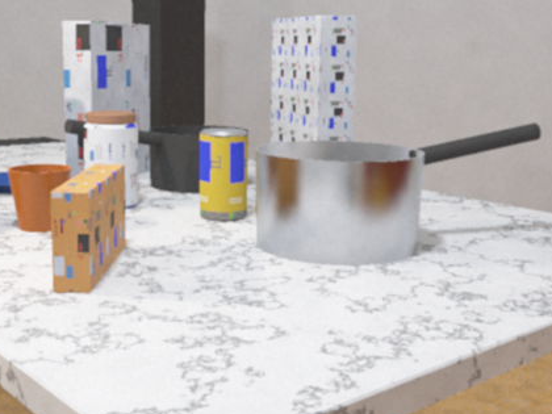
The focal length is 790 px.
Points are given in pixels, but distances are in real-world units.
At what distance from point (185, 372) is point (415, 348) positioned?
185 mm

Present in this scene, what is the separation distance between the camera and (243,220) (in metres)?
1.09

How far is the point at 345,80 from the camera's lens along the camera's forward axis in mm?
1148

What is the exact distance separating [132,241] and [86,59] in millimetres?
460

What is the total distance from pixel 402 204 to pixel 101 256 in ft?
1.09

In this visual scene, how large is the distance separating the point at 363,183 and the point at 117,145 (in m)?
0.41

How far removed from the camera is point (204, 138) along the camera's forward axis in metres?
1.06

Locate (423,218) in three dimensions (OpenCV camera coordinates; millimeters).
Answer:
(209, 16, 1122)

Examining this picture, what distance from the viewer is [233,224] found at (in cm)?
106.1

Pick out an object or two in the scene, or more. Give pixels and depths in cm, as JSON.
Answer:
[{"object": "box", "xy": [313, 78], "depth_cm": 115.1}, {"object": "can", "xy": [224, 174], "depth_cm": 105.6}, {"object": "jar", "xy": [113, 146], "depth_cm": 110.8}]

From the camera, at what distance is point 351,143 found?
40.69 inches

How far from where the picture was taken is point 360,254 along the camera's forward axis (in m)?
0.87

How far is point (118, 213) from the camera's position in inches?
34.68

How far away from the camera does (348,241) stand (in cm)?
86.2

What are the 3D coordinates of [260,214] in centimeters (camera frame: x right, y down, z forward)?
(-1.7, 0.9, 92.0)
